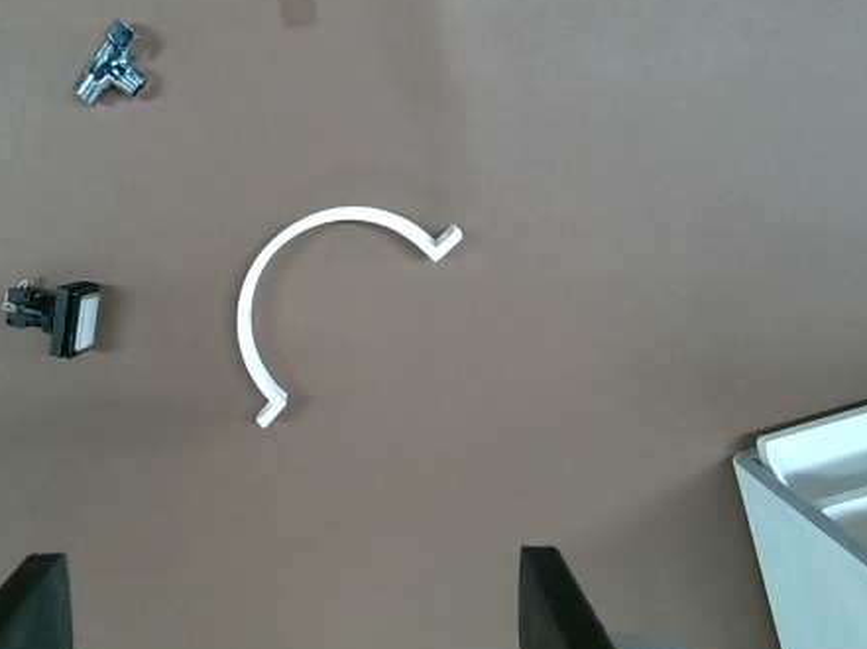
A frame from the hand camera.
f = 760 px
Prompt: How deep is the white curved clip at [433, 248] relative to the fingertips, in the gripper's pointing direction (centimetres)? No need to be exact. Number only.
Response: 38

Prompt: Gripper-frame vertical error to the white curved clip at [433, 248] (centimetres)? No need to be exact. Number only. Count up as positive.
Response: 5

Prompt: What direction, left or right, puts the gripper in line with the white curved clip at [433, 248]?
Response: right

